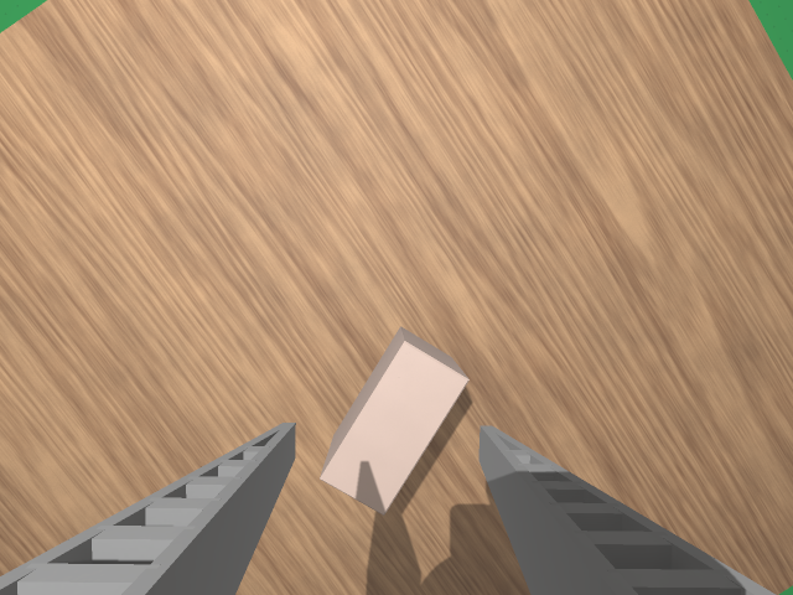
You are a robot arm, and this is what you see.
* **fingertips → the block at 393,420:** 10.3 cm
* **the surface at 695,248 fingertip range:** 30.2 cm
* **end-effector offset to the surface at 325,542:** 5.3 cm left / 16.1 cm down / 15.9 cm forward
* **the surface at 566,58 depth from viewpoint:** 26.4 cm
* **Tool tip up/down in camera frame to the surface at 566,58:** up
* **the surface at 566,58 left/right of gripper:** right
